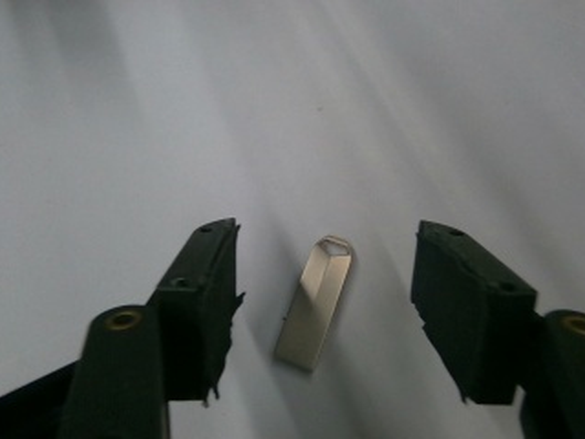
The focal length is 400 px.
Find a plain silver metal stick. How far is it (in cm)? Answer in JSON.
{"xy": [315, 304], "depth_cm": 11.6}
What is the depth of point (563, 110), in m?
0.134
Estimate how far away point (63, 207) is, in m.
0.136
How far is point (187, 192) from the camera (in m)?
0.134
